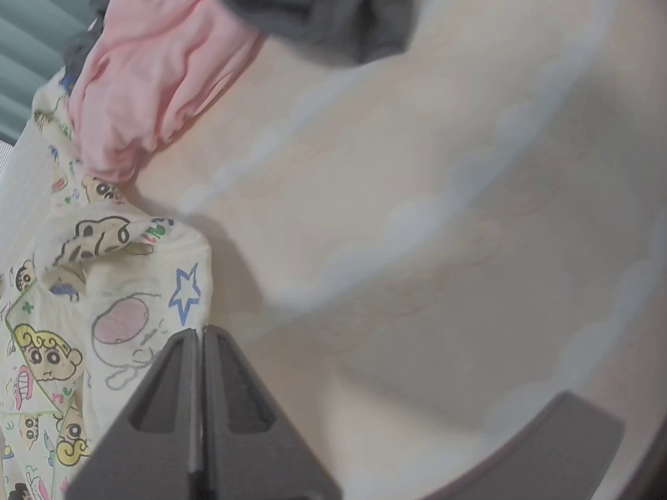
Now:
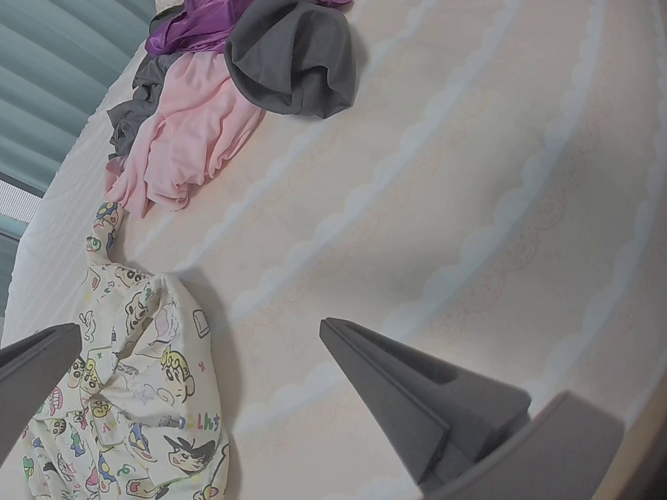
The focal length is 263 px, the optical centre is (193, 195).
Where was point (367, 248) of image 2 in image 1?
[420, 333]
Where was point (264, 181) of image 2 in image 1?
[246, 158]
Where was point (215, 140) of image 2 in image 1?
[176, 84]
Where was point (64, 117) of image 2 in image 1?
[44, 62]
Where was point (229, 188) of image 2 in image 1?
[190, 162]
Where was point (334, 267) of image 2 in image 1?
[349, 354]
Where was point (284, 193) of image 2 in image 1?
[277, 186]
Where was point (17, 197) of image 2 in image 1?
out of view
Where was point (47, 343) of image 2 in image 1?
on the gripper
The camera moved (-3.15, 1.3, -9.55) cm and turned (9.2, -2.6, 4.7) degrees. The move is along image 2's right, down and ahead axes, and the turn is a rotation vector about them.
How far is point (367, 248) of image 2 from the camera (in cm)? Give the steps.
In image 1: (420, 333)
Lens distortion: too large to triangulate
Depth ≈ 14.6 cm
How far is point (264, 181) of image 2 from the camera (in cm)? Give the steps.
In image 1: (246, 158)
Lens distortion: small
With the camera's turn undone = (246, 158) rotated by (-9.2, 2.6, -4.7) degrees = (256, 196)
Disparity in y = 196 − 181 = 15 px
Pixels from centre = 196 − 195 = 1 px
Depth = (focal length × move down − pixels from centre × move ahead) ÷ disparity = (263 × 1.3 − 1 × (-9.55)) ÷ 15 = (341.9 − (-9.55)) ÷ 15 = 351.45 ÷ 15 = 23.4 cm
